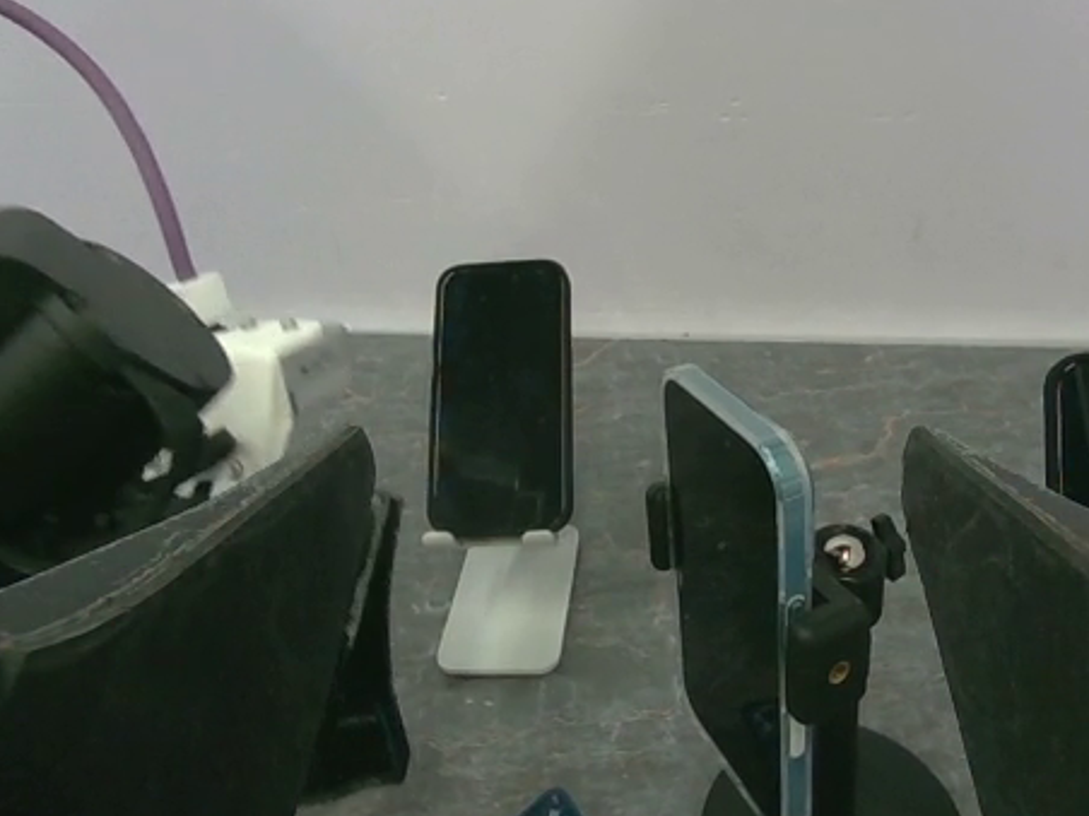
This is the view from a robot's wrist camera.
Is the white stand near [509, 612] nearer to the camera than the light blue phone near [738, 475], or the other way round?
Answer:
light blue phone
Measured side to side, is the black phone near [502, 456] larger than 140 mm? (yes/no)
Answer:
No
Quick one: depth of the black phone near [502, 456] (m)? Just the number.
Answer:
0.492
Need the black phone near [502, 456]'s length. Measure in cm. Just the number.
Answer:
14.7
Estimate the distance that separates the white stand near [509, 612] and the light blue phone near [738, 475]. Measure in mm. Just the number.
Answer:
294
